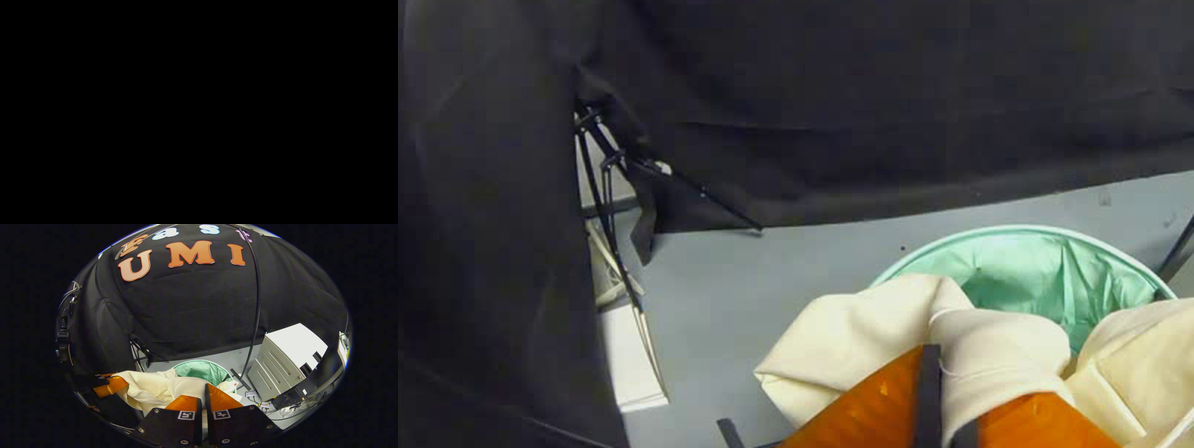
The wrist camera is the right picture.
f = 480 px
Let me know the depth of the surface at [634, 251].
109.9 cm
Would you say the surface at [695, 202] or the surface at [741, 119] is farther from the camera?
the surface at [695, 202]
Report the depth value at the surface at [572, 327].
77.1 cm
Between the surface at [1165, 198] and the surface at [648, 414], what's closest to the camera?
the surface at [648, 414]
